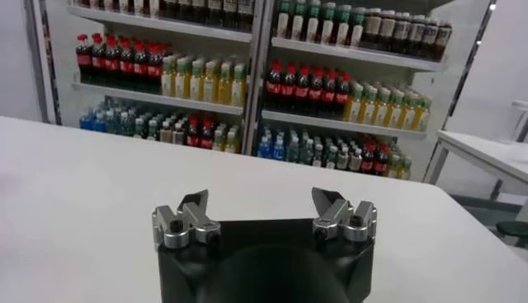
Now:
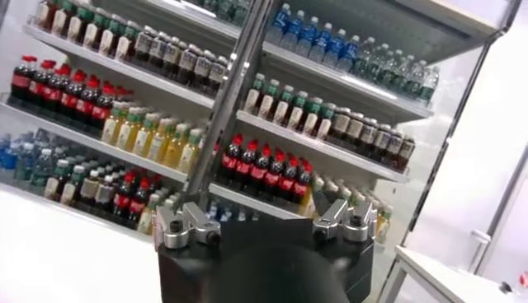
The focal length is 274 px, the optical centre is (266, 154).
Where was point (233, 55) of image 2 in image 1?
out of view
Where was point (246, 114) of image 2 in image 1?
[280, 40]
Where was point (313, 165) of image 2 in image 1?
[351, 73]
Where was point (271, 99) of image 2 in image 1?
[301, 18]
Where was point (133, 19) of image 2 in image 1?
out of view
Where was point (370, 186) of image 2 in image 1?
[408, 81]
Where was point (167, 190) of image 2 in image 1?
[225, 125]
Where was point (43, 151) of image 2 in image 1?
[122, 114]
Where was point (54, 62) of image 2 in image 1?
[99, 35]
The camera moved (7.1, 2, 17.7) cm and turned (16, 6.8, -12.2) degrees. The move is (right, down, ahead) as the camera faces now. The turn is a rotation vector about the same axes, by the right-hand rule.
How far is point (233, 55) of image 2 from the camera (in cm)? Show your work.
Same point in image 1: out of view, so can't triangulate
Estimated depth ≈ 109.4 cm
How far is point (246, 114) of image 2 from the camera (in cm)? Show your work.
Same point in image 1: (280, 40)
Lens distortion: small
Corrected for the turn = (280, 40) rotated by (-16, -6.8, 12.2) degrees = (262, 124)
Disparity in x = 262 − 246 = 16 px
Pixels from centre = 262 − 266 = -4 px
Depth = (focal length × move right − pixels from centre × move ahead) ÷ disparity = (274 × 7.1 − (-4) × 17.7) ÷ 16 = (1945.4 − (-70.8)) ÷ 16 = 2016.2 ÷ 16 = 126.0 cm
